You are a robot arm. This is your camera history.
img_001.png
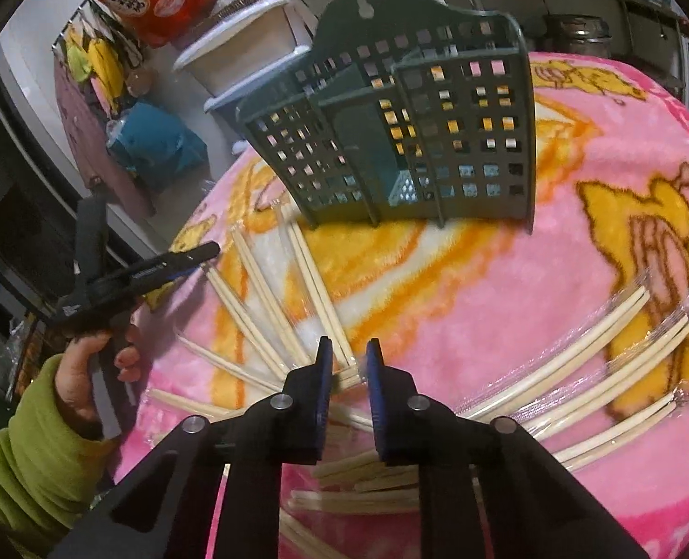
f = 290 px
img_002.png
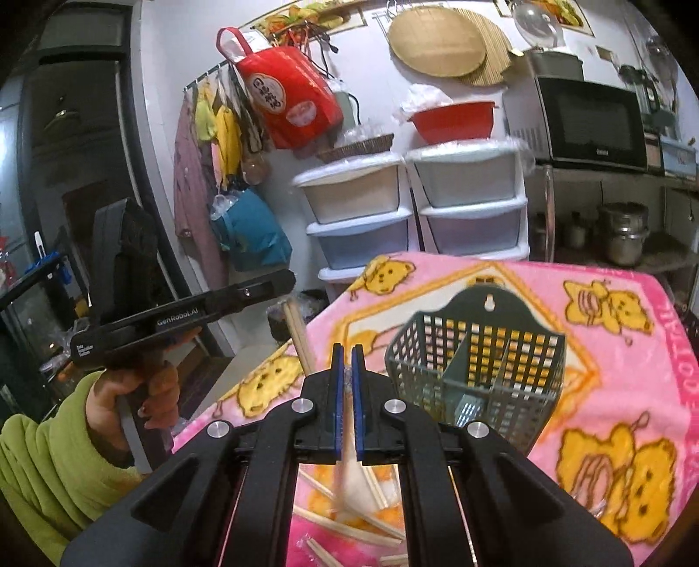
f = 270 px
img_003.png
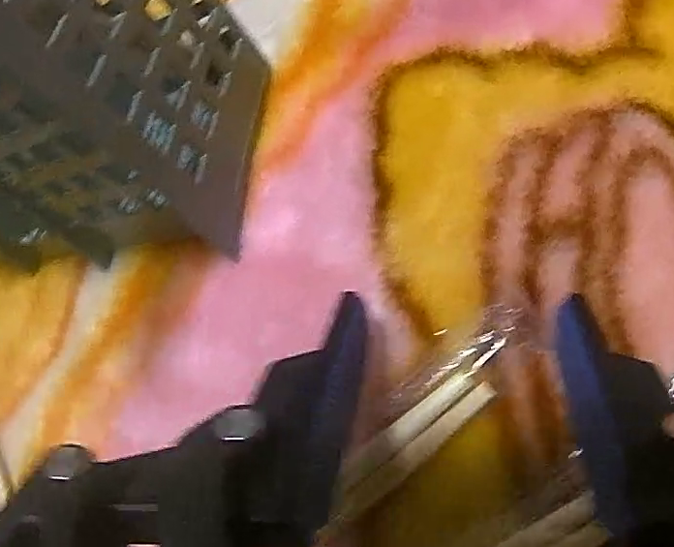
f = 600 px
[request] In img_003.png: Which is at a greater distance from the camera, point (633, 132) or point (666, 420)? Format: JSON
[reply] {"estimate": "point (633, 132)"}
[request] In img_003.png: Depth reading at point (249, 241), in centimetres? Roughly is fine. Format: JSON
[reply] {"estimate_cm": 17}
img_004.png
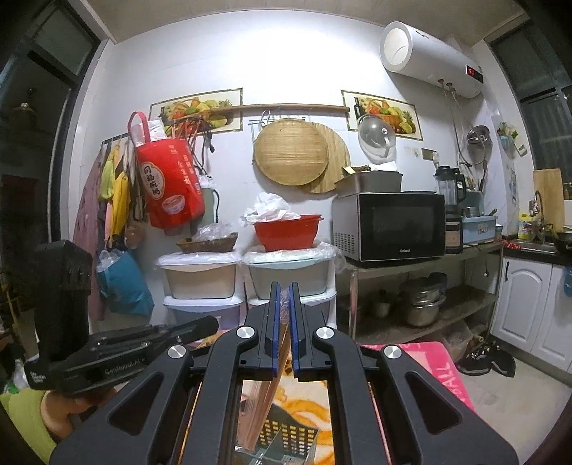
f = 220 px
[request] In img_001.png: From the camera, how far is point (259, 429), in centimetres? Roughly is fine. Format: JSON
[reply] {"estimate_cm": 7}
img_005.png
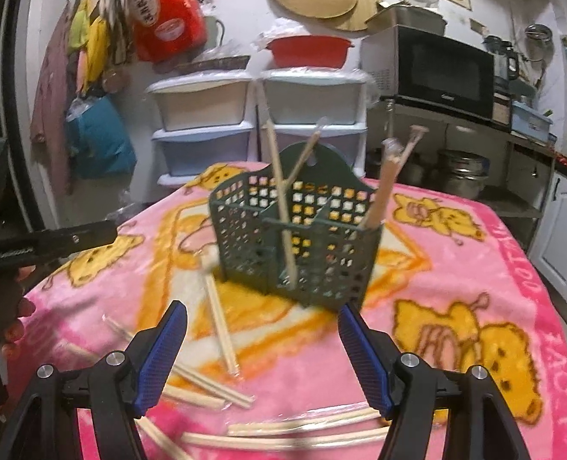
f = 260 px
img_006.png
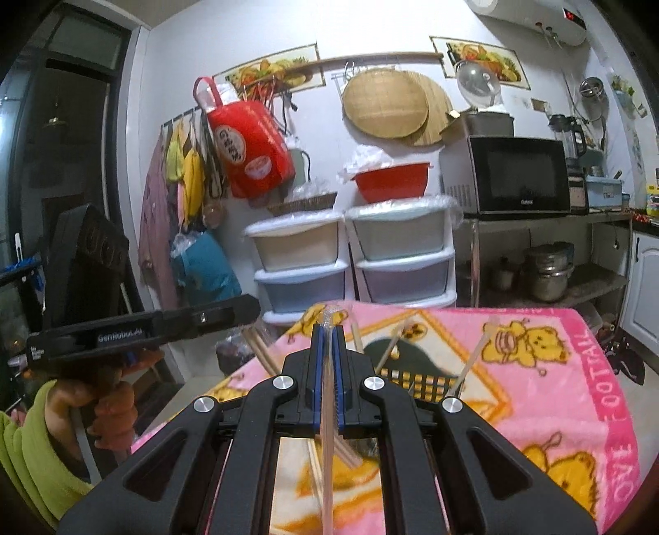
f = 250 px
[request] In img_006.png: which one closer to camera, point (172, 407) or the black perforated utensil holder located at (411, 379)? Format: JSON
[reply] {"estimate": "black perforated utensil holder located at (411, 379)"}
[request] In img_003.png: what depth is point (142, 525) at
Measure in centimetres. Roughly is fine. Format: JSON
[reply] {"estimate_cm": 8}
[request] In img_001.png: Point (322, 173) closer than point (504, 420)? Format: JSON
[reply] {"estimate": false}
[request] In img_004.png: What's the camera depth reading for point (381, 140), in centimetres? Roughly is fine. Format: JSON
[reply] {"estimate_cm": 106}
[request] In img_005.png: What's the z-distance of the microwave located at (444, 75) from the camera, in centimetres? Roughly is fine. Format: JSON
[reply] {"estimate_cm": 63}
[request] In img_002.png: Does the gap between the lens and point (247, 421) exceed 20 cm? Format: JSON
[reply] {"estimate": true}
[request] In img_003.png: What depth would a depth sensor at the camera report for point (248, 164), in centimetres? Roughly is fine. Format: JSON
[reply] {"estimate_cm": 18}
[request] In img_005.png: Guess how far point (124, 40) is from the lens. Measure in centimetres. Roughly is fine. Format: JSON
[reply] {"estimate_cm": 77}
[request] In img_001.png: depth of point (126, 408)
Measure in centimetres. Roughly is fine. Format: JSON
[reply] {"estimate_cm": 19}
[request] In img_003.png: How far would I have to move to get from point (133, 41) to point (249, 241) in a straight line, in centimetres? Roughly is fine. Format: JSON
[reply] {"estimate_cm": 6}
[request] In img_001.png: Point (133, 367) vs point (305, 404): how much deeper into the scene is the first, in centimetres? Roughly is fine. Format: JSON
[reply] {"estimate_cm": 12}
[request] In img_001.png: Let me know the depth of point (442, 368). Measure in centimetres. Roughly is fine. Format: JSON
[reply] {"estimate_cm": 13}
